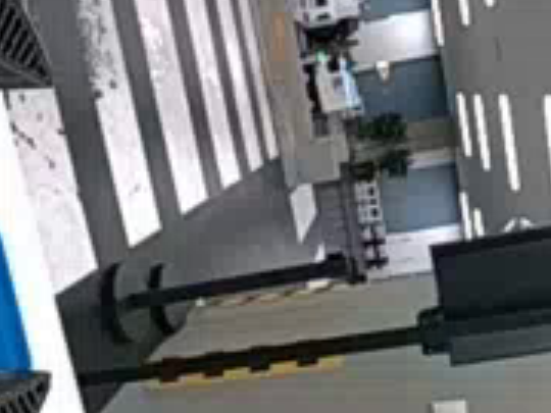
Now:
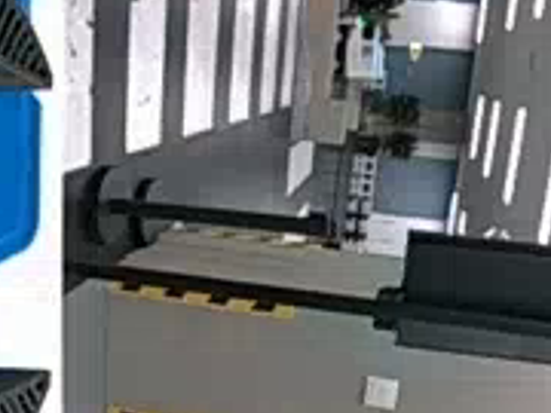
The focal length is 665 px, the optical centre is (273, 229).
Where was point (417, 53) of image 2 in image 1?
[386, 71]
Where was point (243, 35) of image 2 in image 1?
[214, 101]
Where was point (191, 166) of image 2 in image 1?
[197, 241]
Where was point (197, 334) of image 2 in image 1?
[248, 408]
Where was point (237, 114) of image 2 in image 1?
[229, 177]
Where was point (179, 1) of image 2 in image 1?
[142, 87]
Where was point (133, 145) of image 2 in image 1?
[134, 236]
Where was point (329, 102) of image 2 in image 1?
[314, 141]
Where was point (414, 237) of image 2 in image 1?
[438, 251]
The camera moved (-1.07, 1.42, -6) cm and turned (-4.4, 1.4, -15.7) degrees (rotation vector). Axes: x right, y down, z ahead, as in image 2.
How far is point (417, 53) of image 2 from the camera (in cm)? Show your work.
Same point in image 1: (386, 71)
Lens distortion: small
With the camera's turn undone = (386, 71) rotated by (4.4, -1.4, 15.7) degrees = (418, 53)
Shift in x = 418 - 417 = 1 px, too small to triangulate
Depth by eye ~ 1263.3 cm
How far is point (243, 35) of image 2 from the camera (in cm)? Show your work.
Same point in image 1: (214, 101)
Lens distortion: small
With the camera's turn undone = (214, 101) rotated by (4.4, -1.4, 15.7) degrees = (241, 34)
Shift in x = 241 - 243 = -2 px, too small to triangulate
Depth by eye ~ 445.9 cm
